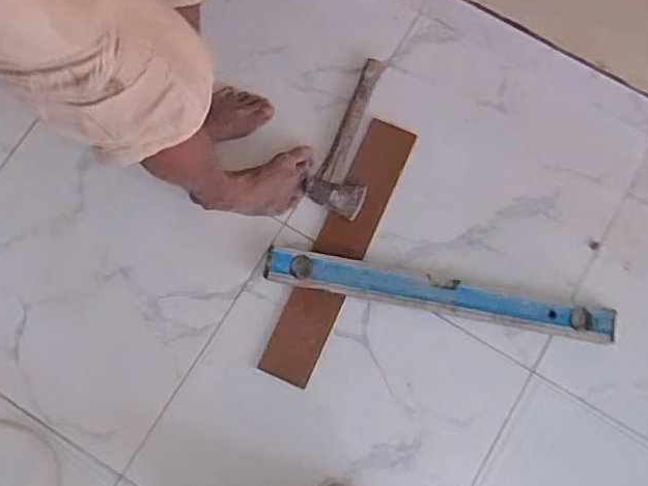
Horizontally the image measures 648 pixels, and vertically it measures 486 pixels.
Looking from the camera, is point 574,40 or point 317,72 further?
point 317,72

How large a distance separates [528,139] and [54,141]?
0.85 m

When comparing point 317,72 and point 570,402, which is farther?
point 317,72

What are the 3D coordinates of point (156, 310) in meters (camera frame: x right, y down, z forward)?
(-0.284, 0.114, 1.039)

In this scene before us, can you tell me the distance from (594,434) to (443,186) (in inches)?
19.17

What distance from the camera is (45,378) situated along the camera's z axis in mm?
1015

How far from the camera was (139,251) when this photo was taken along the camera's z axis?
3.488ft

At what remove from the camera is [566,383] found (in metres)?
1.00

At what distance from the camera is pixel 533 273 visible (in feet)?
3.41

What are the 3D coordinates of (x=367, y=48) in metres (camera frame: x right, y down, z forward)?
(0.083, -0.369, 1.158)

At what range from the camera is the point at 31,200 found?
3.592 feet

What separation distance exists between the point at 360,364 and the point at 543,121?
54.5 cm

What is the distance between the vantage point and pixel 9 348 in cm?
103.4

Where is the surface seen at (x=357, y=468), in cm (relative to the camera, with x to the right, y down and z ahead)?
(5.4, 36.3, 97.7)

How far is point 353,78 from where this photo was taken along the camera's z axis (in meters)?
1.15

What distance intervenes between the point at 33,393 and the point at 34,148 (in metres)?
0.43

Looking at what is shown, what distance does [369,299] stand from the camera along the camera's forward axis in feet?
3.39

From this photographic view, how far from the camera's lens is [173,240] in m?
1.06

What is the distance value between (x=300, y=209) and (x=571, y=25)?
541 millimetres

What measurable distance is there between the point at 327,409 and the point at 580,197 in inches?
22.92

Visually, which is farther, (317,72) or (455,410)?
(317,72)
